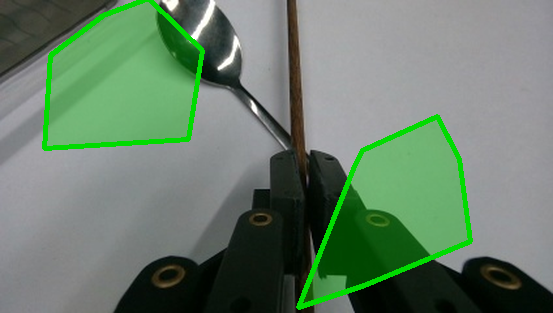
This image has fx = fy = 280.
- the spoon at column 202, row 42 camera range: 0.136 meters
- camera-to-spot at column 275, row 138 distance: 0.132 meters
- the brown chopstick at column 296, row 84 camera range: 0.141 meters
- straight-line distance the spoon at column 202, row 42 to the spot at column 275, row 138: 0.059 meters
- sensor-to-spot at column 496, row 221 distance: 0.129 meters
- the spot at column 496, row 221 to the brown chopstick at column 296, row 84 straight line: 0.113 meters
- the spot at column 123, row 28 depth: 0.150 meters
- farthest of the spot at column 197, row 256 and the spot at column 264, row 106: The spot at column 264, row 106
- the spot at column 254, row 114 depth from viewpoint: 0.136 meters
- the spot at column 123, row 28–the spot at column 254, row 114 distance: 0.087 meters
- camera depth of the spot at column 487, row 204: 0.132 meters
